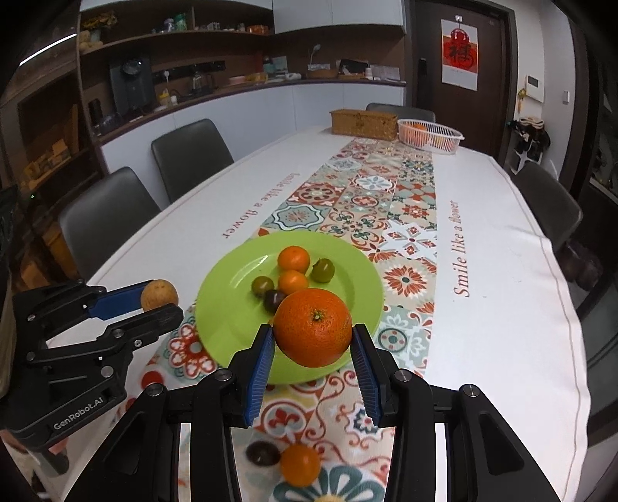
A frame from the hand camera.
Which way, left or right, is the wrong direction to pan the camera to centre the tan round fruit at (159,292)?

Right

Bucketing x into two bins where bin 0 is the right half, which does the tan round fruit at (159,292) fall in, column 1 or column 0?

Column 1

